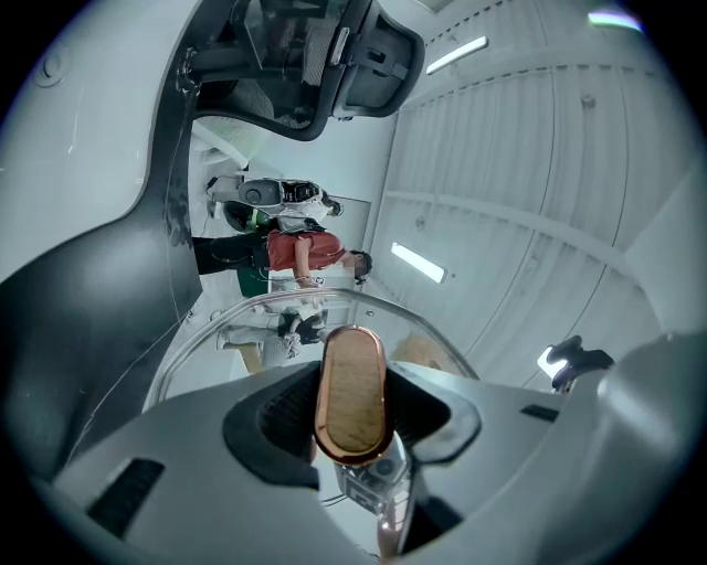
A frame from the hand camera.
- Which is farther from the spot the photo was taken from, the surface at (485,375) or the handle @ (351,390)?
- The surface at (485,375).
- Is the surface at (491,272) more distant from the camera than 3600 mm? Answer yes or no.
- No.
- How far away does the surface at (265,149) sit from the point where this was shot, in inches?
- 84.8 in.
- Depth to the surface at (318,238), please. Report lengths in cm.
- 107.5 cm.
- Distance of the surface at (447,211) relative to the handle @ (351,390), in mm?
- 2530 mm.
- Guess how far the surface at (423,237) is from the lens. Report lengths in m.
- 2.468 m.
